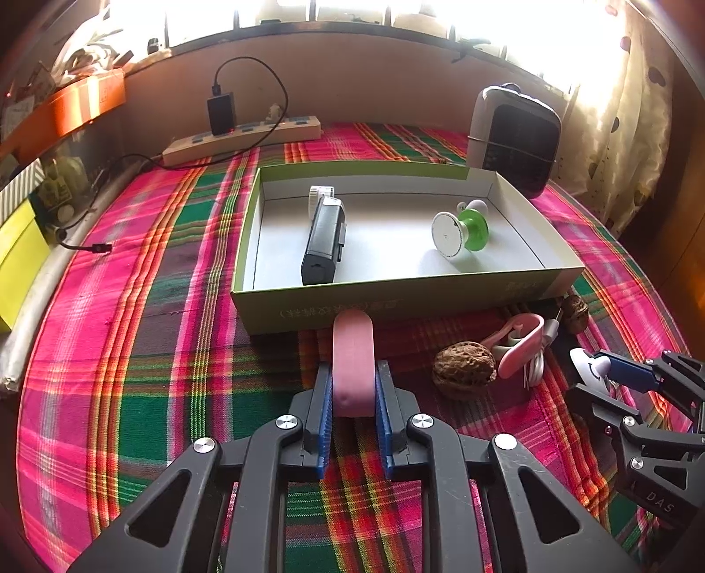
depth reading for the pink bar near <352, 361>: 11 centimetres
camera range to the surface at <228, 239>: 19 centimetres
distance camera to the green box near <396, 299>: 14 centimetres
